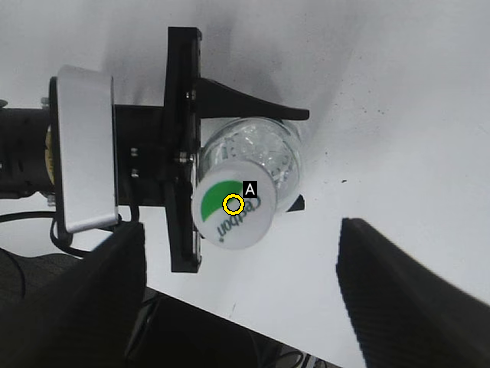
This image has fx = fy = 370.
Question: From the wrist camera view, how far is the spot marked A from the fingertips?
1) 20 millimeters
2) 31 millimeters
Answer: 1)

